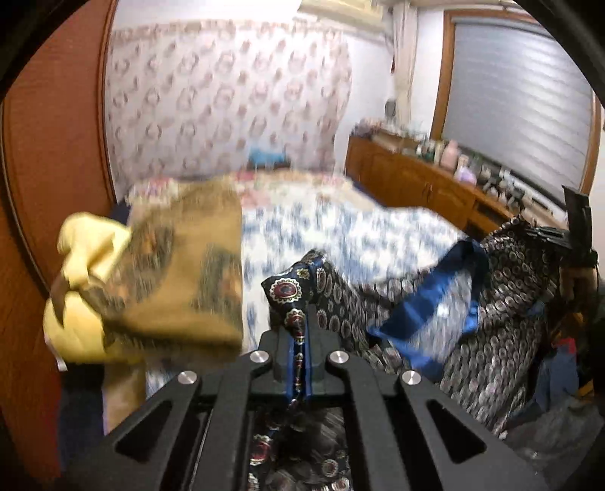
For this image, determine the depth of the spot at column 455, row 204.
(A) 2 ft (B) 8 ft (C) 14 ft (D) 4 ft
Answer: D
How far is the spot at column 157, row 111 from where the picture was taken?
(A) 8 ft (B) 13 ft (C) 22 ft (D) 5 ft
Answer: D
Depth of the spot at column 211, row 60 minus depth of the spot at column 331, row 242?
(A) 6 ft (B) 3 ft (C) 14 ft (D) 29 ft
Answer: B
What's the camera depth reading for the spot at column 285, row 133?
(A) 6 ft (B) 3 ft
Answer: A
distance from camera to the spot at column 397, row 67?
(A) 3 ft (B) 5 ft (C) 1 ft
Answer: B
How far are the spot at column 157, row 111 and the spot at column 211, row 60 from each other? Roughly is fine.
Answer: 2 ft
